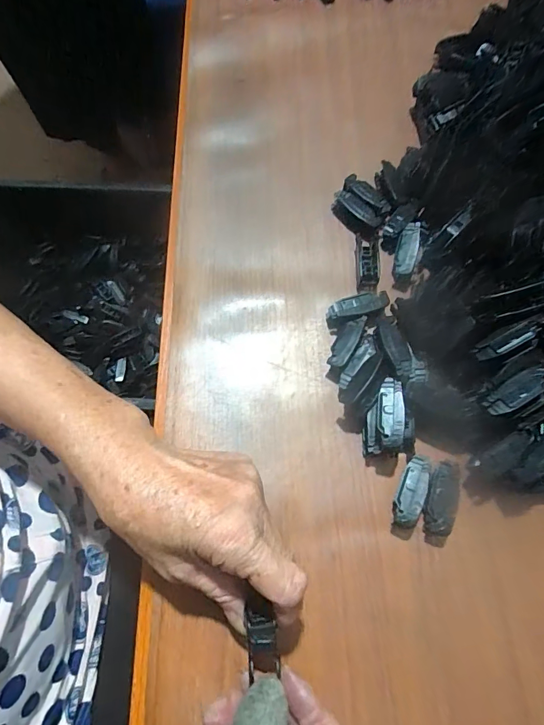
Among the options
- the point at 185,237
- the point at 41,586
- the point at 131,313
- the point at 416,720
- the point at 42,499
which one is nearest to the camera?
the point at 416,720

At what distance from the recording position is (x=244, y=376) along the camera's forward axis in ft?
1.047

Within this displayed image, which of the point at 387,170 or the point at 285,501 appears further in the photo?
the point at 387,170

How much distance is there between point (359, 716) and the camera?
24.6 cm

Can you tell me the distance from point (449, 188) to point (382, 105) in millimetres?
154

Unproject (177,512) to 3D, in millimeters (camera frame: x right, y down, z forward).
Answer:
(-48, 76, 207)

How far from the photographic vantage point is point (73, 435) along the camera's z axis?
0.730 ft

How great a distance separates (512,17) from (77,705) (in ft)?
2.513

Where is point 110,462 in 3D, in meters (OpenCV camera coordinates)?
(-0.087, 0.054, 0.220)

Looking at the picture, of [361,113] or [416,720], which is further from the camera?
[361,113]

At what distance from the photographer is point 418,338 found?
300 millimetres

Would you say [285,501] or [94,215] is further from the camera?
[94,215]

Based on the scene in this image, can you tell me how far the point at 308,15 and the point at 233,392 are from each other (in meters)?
0.477

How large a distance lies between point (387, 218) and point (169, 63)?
2.399ft

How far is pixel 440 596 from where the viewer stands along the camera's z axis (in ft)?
0.876

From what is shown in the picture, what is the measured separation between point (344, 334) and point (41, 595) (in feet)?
0.946

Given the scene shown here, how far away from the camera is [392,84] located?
436mm

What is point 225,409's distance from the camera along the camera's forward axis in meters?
0.309

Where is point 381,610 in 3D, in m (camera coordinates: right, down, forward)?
(0.070, 0.159, 0.263)

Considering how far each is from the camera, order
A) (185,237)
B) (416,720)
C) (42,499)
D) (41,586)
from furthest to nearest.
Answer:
(185,237) > (42,499) > (41,586) > (416,720)

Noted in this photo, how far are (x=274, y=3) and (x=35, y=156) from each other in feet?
4.015

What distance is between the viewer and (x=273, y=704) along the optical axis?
197 mm

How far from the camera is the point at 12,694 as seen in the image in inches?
10.58
